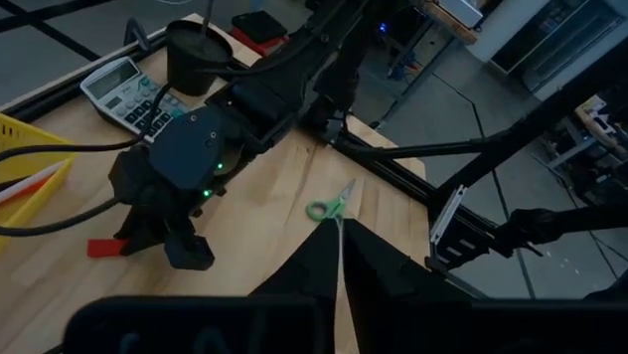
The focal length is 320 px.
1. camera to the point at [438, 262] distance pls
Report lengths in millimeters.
roughly 706 mm
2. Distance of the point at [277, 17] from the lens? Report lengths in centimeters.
roughly 307.9 cm
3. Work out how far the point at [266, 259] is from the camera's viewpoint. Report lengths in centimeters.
roughly 50.1 cm
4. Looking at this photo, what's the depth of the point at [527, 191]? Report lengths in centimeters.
roughly 354.8 cm
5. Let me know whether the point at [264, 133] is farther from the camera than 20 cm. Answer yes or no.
yes
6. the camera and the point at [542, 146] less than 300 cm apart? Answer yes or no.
no
